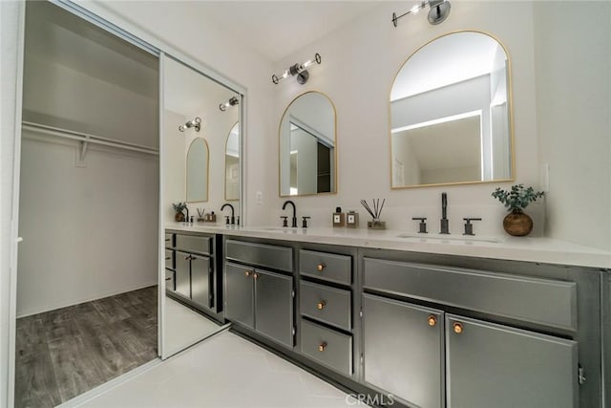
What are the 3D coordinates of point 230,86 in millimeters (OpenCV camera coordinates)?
(-750, -1176, 2135)

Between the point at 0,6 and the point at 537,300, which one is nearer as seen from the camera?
the point at 537,300

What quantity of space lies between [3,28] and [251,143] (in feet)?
5.14

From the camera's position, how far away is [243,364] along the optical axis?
1.49 metres

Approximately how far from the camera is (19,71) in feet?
3.52

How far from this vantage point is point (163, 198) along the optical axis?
1622 mm

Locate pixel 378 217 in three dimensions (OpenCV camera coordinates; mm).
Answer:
(597, 109, 1742)

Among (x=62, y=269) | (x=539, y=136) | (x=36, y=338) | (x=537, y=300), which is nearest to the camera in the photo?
(x=537, y=300)

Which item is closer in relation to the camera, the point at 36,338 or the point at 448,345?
the point at 448,345

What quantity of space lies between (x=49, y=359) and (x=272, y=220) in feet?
6.39

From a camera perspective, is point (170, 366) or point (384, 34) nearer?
point (170, 366)

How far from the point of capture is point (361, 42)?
1884mm

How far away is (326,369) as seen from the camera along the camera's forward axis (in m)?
1.37

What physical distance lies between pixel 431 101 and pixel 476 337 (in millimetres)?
1503

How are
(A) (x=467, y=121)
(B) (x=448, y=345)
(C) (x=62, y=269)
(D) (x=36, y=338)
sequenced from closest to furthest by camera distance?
1. (B) (x=448, y=345)
2. (A) (x=467, y=121)
3. (D) (x=36, y=338)
4. (C) (x=62, y=269)

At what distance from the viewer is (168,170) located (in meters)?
1.64

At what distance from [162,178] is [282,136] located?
1.29m

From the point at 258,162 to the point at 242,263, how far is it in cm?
115

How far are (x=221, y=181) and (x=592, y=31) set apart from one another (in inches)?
97.6

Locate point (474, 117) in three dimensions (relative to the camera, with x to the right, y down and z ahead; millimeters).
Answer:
(1136, -586, 1438)

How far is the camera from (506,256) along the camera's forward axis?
80cm

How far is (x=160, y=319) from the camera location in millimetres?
1565

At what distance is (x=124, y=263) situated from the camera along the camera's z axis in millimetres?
2814
